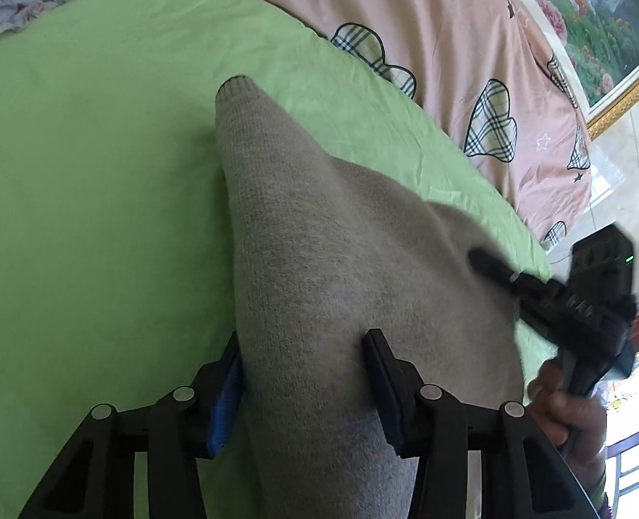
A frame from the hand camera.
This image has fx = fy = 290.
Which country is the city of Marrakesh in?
Marrakesh is in Morocco.
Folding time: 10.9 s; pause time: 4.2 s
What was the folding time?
10.9 s
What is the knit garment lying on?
A green sheet
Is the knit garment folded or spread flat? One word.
Folded
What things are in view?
Knit garment, green sheet, pink patterned fabric, black grippers, a hand, framed picture
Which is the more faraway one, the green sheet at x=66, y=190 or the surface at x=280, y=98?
The surface at x=280, y=98 is deeper.
